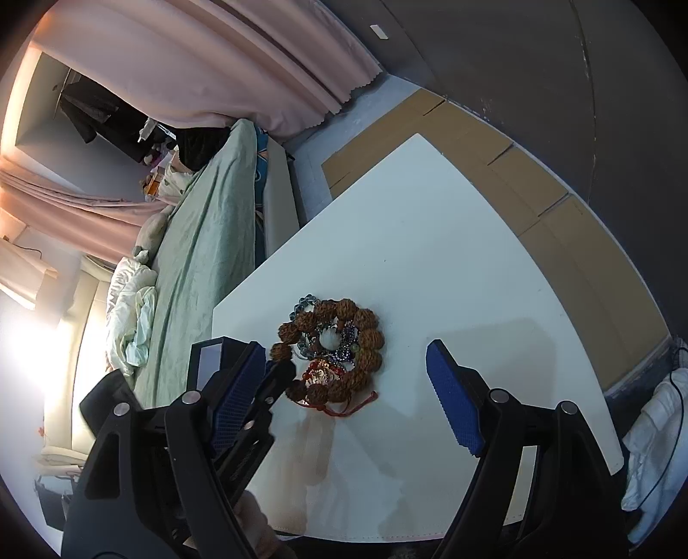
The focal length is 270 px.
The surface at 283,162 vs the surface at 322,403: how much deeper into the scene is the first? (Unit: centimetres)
113.3 cm

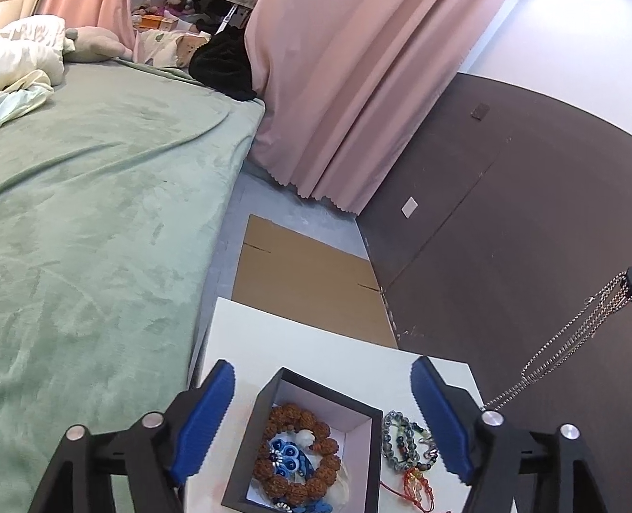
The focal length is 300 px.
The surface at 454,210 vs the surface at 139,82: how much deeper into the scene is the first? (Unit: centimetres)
29.0 cm

